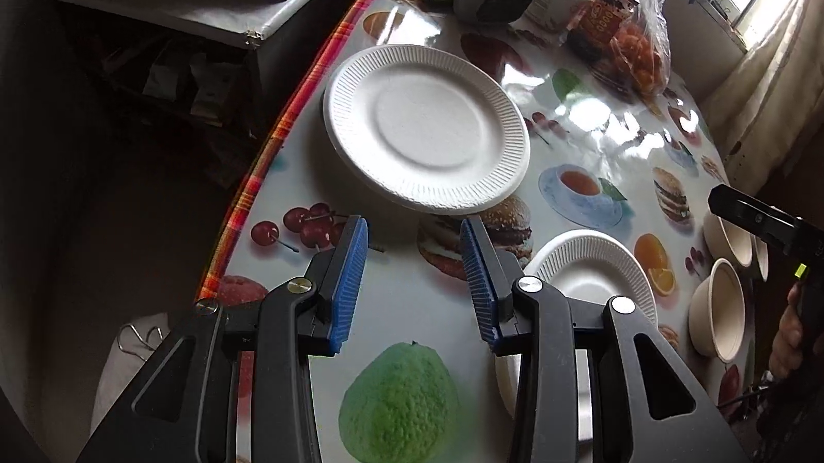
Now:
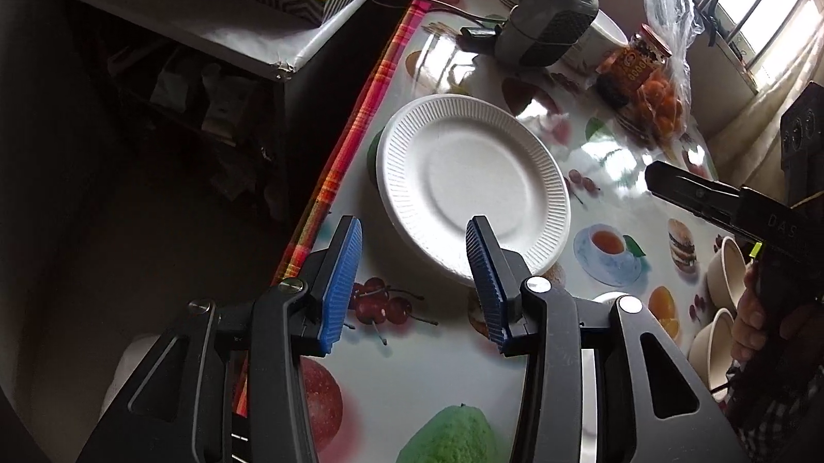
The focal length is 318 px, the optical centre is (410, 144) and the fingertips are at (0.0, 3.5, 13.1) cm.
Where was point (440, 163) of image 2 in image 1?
[390, 102]
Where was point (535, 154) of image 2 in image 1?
[491, 95]
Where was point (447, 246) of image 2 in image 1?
[395, 174]
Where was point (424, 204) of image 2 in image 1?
[372, 136]
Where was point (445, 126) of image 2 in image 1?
[396, 70]
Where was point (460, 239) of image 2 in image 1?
[408, 168]
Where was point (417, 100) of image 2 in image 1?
[368, 49]
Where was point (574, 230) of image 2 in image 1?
[538, 167]
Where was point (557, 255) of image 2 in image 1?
[514, 186]
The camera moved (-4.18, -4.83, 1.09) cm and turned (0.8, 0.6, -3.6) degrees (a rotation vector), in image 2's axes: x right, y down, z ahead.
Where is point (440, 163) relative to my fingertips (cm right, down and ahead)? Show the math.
In image 1: (390, 102)
Lens distortion: small
Corrected for the turn = (390, 102) rotated by (-0.8, -0.6, 3.6) degrees = (389, 105)
Shift in y = 105 - 163 = -58 px
Pixels from centre = 105 - 144 = -39 px
Depth = (focal length * move down - pixels from centre * move ahead) / shift = (318 * (-4.83) - (-39) * 1.09) / (-58) = (-1535.94 - (-42.51)) / (-58) = -1493.43 / (-58) = 25.7 cm
Right of the camera = (x - centre x) * depth / focal length = (440 - 410) * 25.7 / 318 = 2.4 cm
Down from the camera = (y - centre y) * depth / focal length = (163 - 144) * 25.7 / 318 = 1.5 cm
From the fingertips = (right, down, depth) - fingertips = (2.4, 1.5, 25.7) - (0.0, 3.5, 13.1) = (2.4, -2.0, 12.6) cm
Would the fingertips close on that exact spot? no
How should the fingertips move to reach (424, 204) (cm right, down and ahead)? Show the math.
In image 1: (372, 136)
Lens distortion: small
Corrected for the turn = (372, 136) rotated by (-0.8, -0.6, 3.6) degrees = (369, 138)
Shift in y = 138 - 204 = -66 px
Pixels from centre = 138 - 144 = -6 px
Depth = (focal length * move down - pixels from centre * move ahead) / shift = (318 * (-4.83) - (-6) * 1.09) / (-66) = (-1535.94 - (-6.54)) / (-66) = -1529.4 / (-66) = 23.2 cm
Right of the camera = (x - centre x) * depth / focal length = (424 - 410) * 23.2 / 318 = 1.0 cm
Down from the camera = (y - centre y) * depth / focal length = (204 - 144) * 23.2 / 318 = 4.4 cm
From the fingertips = (right, down, depth) - fingertips = (1.0, 4.4, 23.2) - (0.0, 3.5, 13.1) = (1.0, 0.9, 10.1) cm
Would the fingertips close on that exact spot? no
